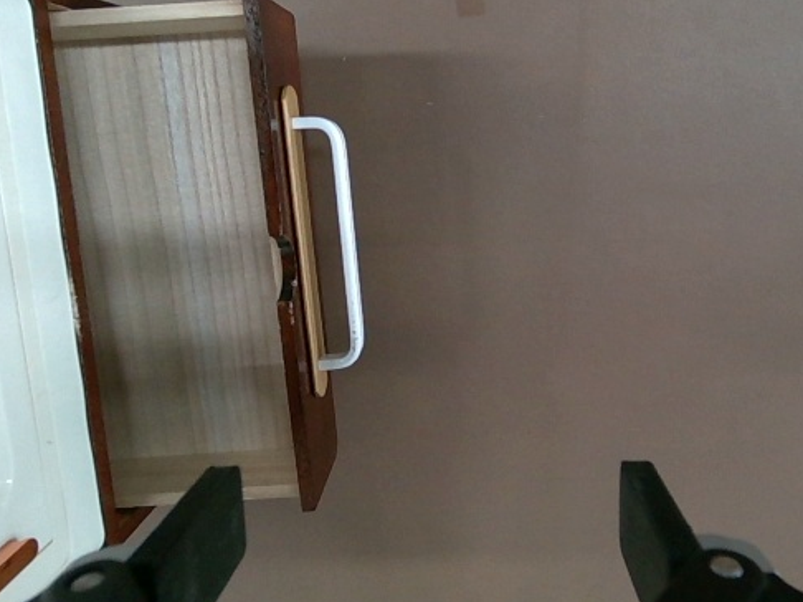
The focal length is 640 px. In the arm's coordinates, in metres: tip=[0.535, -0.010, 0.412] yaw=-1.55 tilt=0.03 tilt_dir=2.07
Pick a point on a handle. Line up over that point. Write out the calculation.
Handle: pixel (339, 149)
Where the gripper would land: (470, 213)
Error right in the image ≈ -0.079 m
Error up in the image ≈ 0.063 m
Image right, in the arm's axes = (cos(yaw), sin(yaw)) = (cos(-1.55), sin(-1.55)) = (0.021, -1.000)
Image up, in the arm's axes = (-sin(yaw), cos(yaw)) = (1.000, 0.021)
Move = error right × image right + error up × image up = -0.079 × (0.021, -1.000) + 0.063 × (1.000, 0.021) = (0.061, 0.080) m
Target = tip + move = (0.535, -0.010) + (0.061, 0.080) = (0.596, 0.070) m
Length of the move = √(0.061² + 0.080²) = 0.101 m
Lined up before the move (within 0.02 m)? 0.101 ≥ 0.02, so no
